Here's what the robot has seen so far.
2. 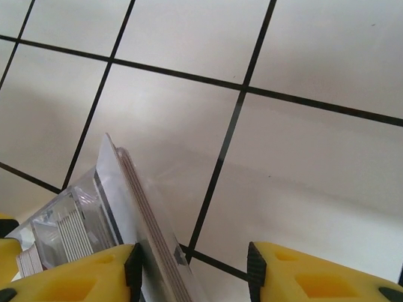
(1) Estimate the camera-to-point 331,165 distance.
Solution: 0.156 metres.
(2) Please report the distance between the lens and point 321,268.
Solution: 0.073 metres.
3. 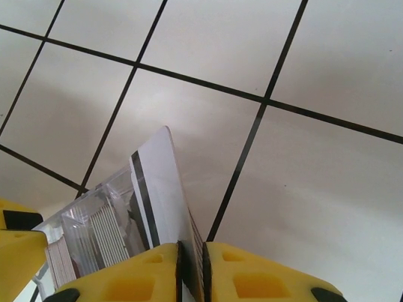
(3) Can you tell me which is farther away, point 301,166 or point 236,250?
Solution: Point 301,166.
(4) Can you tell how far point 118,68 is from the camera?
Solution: 0.223 metres.
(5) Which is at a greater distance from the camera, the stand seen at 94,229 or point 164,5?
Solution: Point 164,5.
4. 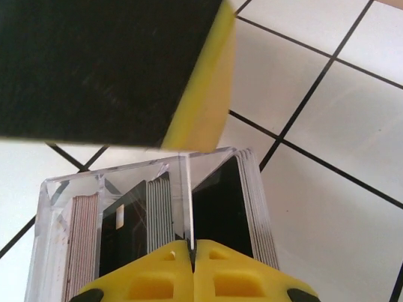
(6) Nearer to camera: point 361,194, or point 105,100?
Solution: Point 105,100.
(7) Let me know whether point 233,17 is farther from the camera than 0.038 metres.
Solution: Yes.
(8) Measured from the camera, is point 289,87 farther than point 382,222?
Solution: Yes.
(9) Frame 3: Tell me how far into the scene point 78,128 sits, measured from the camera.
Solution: 0.221 metres.
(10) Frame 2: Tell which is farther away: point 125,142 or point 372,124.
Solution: Point 125,142.
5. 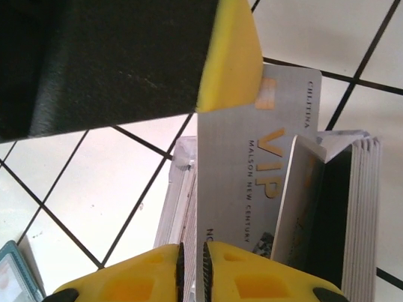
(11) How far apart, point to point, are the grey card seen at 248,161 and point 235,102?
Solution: 0.031 metres.
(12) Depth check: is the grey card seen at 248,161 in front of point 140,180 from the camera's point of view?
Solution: Yes.
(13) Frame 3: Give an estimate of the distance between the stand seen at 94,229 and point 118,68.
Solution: 0.129 metres.
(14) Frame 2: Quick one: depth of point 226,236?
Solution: 0.165 metres.
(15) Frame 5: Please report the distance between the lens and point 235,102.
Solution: 0.083 metres.
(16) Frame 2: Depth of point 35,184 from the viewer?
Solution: 0.209 metres.
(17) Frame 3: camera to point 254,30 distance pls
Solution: 0.199 metres.
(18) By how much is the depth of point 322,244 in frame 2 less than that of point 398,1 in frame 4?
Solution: 0.145 metres.
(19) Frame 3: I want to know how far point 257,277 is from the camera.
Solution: 0.071 metres.
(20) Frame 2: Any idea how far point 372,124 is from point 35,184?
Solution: 0.219 metres.
